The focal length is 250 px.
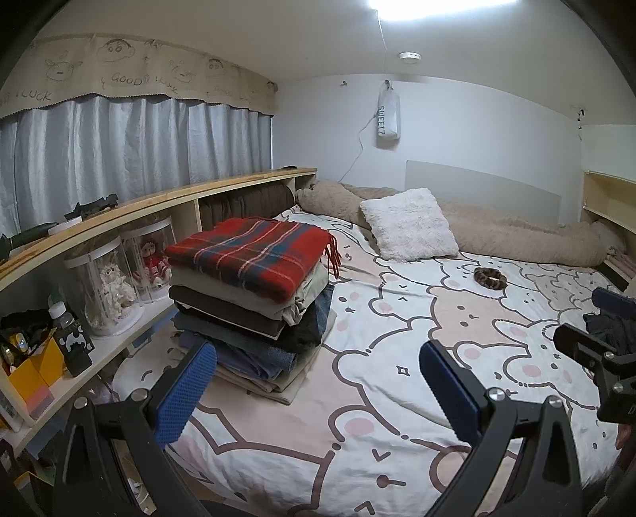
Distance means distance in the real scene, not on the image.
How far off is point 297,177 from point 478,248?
1.046 m

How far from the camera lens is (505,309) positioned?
59.7 centimetres

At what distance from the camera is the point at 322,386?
40.9 centimetres

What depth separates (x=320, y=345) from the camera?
51.6 centimetres

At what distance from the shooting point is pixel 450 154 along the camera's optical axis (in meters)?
1.163

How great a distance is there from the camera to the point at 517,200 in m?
1.085

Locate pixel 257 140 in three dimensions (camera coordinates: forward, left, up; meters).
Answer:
(1.306, 0.343, 0.787)

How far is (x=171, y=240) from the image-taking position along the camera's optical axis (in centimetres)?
61.6

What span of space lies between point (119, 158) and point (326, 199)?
953 millimetres

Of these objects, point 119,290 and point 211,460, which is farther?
point 119,290

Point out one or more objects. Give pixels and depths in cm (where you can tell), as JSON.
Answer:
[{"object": "white pillow", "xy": [410, 223], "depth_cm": 98.2}, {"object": "red plaid blanket", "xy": [254, 255], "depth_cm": 38.3}, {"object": "spotted scrunchie", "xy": [491, 277]}, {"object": "shelf", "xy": [131, 211], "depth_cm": 41.8}]

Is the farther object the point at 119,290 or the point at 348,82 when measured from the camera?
the point at 348,82

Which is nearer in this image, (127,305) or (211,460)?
(211,460)

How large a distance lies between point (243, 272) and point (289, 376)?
0.195 meters

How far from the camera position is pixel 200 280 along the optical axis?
1.249 ft

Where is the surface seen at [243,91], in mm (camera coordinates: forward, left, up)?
(1040, 393, 985)

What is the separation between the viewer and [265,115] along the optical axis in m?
1.326

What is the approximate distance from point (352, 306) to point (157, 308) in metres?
0.547
